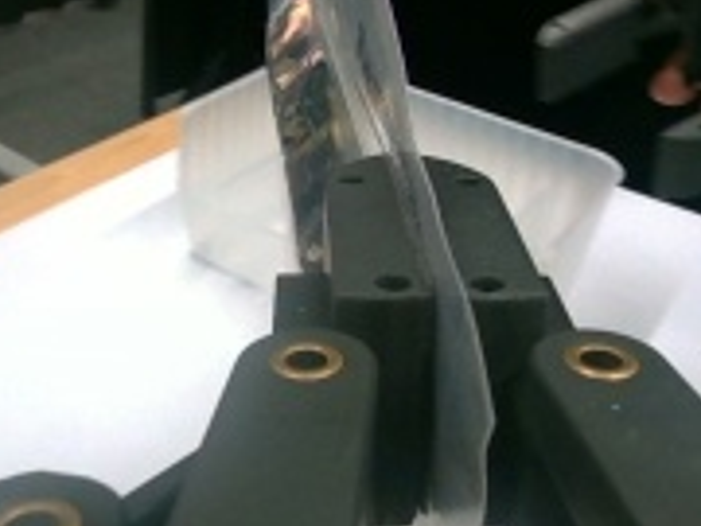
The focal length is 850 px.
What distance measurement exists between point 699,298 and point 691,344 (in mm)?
52

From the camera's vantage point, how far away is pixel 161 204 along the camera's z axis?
575 millimetres

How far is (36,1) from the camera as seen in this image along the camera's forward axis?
252.0 centimetres

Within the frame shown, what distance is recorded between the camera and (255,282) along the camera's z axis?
0.500 metres

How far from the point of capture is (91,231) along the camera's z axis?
0.542 m

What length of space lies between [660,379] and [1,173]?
75.47 inches

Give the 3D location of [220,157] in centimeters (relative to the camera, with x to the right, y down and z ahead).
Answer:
(-7.9, -6.4, 51.0)

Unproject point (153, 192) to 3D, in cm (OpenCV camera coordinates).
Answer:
(-13.6, -4.9, 58.6)

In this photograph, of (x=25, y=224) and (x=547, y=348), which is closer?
(x=547, y=348)

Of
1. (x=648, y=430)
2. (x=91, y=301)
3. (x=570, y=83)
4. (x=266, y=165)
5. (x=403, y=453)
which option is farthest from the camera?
(x=266, y=165)

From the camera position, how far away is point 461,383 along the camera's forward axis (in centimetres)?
8.2

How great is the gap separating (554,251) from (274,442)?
440 millimetres

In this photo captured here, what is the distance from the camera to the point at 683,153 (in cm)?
23.4

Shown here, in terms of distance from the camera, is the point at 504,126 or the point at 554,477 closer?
the point at 554,477

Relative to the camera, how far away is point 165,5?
1.620 m

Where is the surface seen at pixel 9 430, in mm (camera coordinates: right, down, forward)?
(-162, 80, 402)

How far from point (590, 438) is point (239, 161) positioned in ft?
1.531

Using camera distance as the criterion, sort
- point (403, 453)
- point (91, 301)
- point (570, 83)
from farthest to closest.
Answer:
point (91, 301) → point (570, 83) → point (403, 453)

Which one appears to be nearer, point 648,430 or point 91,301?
point 648,430

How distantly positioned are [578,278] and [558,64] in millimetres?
288

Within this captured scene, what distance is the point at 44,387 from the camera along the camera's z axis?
0.426 m

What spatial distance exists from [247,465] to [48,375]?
0.401 meters

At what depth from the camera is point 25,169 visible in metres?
1.813
